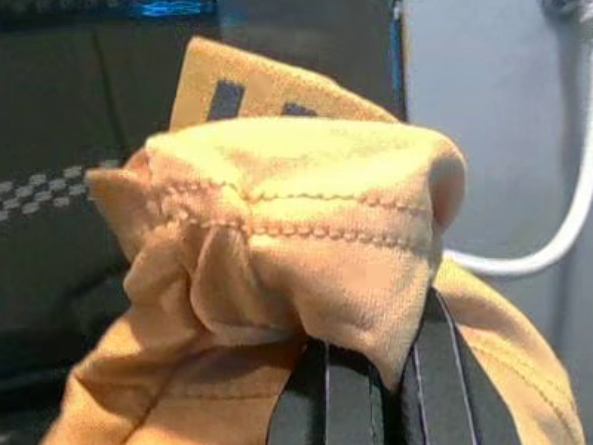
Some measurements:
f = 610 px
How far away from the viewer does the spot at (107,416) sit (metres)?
approx. 0.110m
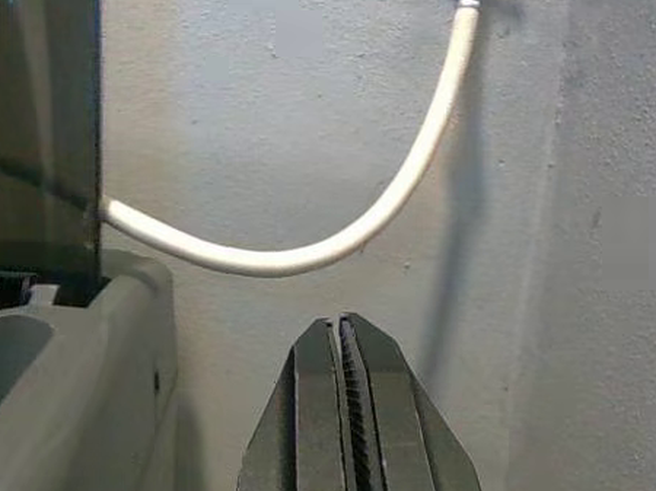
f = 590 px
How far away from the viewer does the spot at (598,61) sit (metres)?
approx. 0.491m
